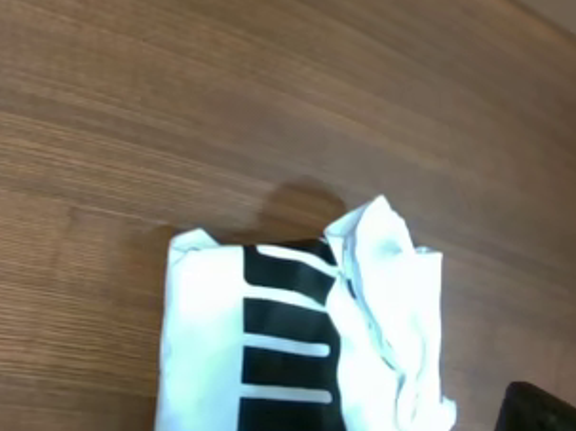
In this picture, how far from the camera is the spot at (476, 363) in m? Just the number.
0.542
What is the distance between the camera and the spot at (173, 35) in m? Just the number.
0.392
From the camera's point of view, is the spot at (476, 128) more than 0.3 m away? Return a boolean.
True
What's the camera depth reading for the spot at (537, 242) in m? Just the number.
0.589
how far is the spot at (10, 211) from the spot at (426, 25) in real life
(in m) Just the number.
0.361
